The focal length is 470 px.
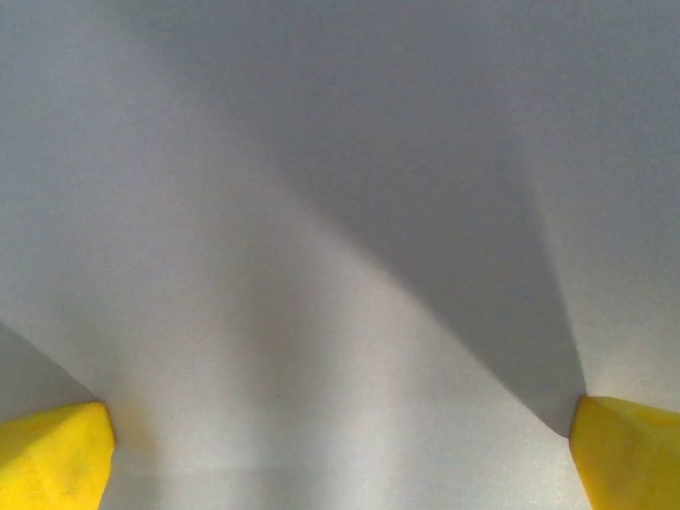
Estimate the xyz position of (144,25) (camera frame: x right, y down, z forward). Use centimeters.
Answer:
(-2.7, -3.1, 6.2)

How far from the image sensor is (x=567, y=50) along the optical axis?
0.064 meters

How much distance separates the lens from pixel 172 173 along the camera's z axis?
7.1 centimetres

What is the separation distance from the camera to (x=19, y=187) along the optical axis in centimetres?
7.1

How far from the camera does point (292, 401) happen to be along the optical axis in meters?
0.089

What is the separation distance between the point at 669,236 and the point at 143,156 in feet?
0.277

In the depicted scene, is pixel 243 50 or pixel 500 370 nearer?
pixel 243 50

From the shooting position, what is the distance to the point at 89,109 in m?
0.067

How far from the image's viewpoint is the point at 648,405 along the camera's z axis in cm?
9.0

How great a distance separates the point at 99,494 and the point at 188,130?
7.3 centimetres

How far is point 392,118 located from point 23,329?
0.074 metres

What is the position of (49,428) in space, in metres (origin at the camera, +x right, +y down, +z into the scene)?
(-0.049, 0.029, 0.076)

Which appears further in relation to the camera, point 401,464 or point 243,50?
point 401,464

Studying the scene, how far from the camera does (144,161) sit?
0.070 metres

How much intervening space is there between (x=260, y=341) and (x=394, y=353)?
0.024m

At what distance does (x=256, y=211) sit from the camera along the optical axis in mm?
73

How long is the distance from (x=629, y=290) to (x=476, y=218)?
0.101ft

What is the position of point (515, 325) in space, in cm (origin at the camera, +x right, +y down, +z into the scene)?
(3.1, 1.3, 8.2)

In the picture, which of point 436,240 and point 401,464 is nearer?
point 436,240

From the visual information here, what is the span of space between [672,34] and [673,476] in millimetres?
62

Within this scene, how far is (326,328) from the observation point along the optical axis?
0.082 metres
